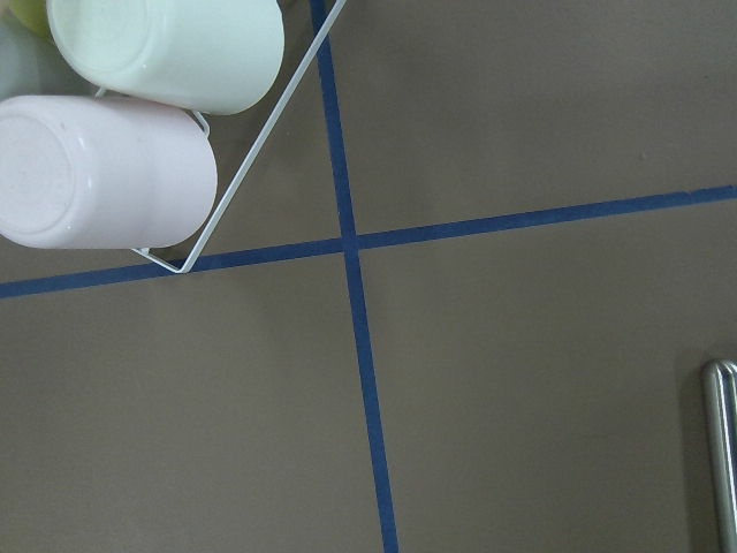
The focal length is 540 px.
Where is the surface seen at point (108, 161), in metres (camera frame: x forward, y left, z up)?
(0.206, 0.100, 0.045)

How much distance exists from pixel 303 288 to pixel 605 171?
220 millimetres

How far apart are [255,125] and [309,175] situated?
49 mm

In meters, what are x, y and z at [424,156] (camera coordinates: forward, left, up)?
(0.362, -0.037, 0.083)

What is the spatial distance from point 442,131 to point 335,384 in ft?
0.607

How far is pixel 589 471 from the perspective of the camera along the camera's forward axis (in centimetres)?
36.6

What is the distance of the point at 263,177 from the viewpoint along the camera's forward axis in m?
0.359

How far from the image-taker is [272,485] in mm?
362

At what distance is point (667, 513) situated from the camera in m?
0.368

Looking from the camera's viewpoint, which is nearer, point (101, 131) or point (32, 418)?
point (101, 131)

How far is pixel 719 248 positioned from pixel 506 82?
0.608ft

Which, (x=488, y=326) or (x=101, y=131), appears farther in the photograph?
(x=488, y=326)

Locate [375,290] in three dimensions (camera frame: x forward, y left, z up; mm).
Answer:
(362, -5, -8)

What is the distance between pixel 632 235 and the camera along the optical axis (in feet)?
1.198

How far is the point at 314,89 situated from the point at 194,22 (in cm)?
15.0

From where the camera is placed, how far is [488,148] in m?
0.362

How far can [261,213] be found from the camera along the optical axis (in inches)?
14.16

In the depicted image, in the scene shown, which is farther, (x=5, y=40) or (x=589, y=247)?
(x=589, y=247)

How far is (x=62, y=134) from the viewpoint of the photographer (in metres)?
0.195

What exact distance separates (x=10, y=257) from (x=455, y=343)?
30.4 cm

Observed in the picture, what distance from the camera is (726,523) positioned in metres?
0.357
